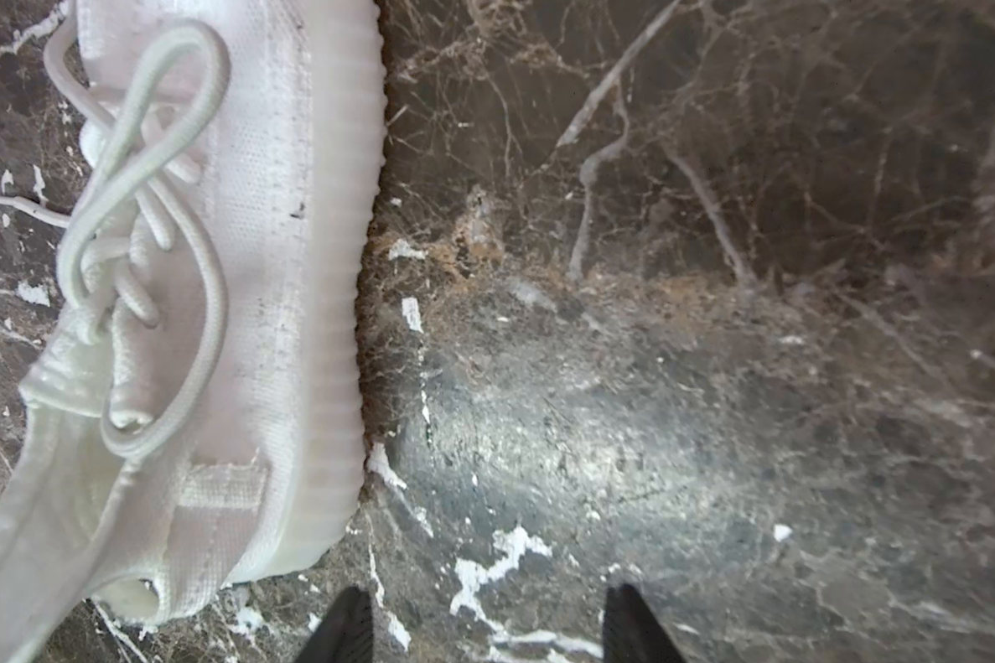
the shoe located at (215, 80) in-plane TCP correction (centimetres; count left and down as positive)	6.5, -7.0
the shoe located at (215, 80) range from camera (centimetres)	13.9
